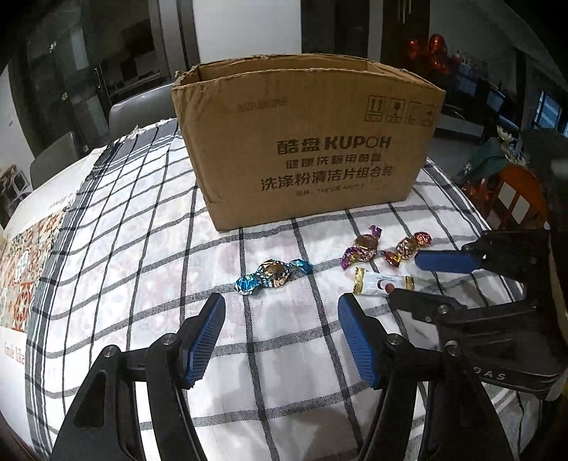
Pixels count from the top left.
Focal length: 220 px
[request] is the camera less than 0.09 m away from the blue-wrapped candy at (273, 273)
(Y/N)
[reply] N.
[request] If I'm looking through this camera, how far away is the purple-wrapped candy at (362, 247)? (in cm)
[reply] 18.8 cm from the camera.
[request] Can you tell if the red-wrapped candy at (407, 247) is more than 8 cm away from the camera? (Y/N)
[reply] Y.
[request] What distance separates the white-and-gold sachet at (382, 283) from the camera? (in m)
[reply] I'd say 0.170 m.
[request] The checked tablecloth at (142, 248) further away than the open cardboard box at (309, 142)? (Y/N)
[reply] Y.
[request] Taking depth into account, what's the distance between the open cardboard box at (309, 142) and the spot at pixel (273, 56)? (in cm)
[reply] Estimated: 15.7 cm.
